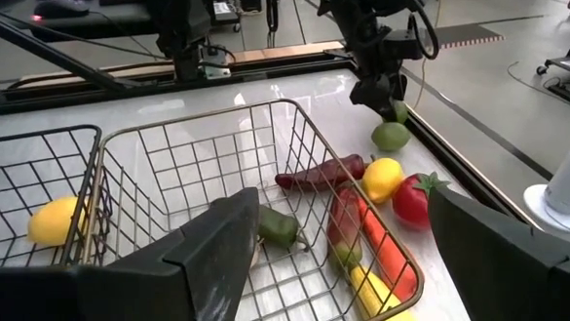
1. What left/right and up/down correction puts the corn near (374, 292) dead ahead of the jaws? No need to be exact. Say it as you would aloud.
Four centimetres to the right; sixteen centimetres down.
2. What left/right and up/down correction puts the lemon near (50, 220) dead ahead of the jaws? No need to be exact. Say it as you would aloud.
Thirty centimetres to the left; fourteen centimetres down.
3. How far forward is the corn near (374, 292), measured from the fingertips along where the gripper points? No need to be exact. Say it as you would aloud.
Twelve centimetres.
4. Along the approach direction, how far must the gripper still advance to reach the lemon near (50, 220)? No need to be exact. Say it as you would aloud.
Twenty centimetres.
